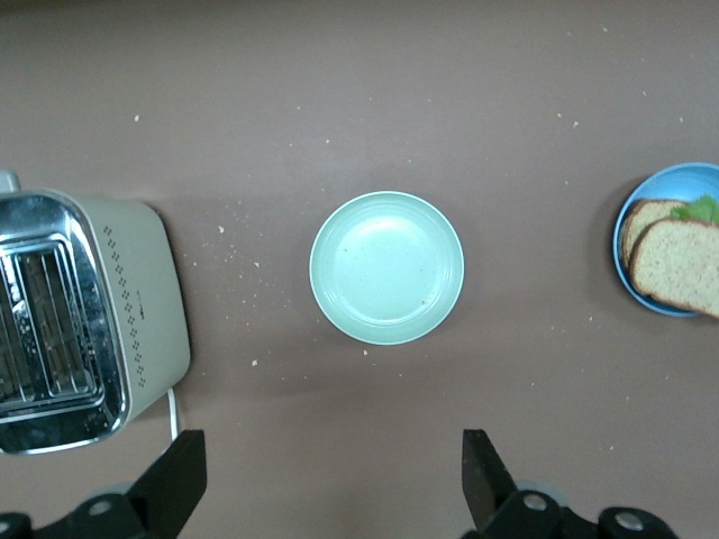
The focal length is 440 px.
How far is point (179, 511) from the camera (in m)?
0.13
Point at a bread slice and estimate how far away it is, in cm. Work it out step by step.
Position in the image: (675, 258)
Endpoints: (674, 219), (674, 305)
Size in the image = 305 - 219 = 86 px
True size ≈ 10.7 cm
Depth = focal length × true size / size in the image = 440 × 10.7 / 86 = 54.7 cm
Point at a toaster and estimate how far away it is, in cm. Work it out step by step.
Position in the image: (96, 343)
Endpoints: (94, 197), (94, 441)
Size in the image = 441 - 197 = 244 px
True size ≈ 24.1 cm
Depth = focal length × true size / size in the image = 440 × 24.1 / 244 = 43.5 cm
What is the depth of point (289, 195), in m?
0.57
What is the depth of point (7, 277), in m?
0.40
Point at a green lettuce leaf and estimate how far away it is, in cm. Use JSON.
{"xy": [702, 210], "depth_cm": 54.0}
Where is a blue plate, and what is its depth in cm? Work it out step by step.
Position in the image: (385, 258)
Endpoints: (332, 322), (441, 213)
Size in the image = √((441 - 332)² + (322 - 213)²) = 154 px
True size ≈ 19.7 cm
Depth = focal length × true size / size in the image = 440 × 19.7 / 154 = 56.3 cm
